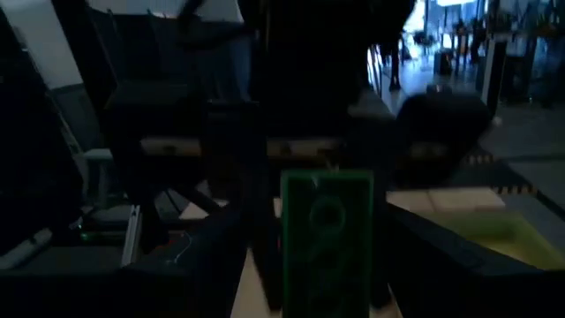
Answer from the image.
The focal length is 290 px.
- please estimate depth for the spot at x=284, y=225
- 9.5 cm.
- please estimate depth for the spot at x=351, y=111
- 15.3 cm.
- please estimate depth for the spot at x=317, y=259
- 9.6 cm.
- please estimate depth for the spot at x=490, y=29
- 385.9 cm.
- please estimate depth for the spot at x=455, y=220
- 52.4 cm.
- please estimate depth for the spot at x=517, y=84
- 380.5 cm.
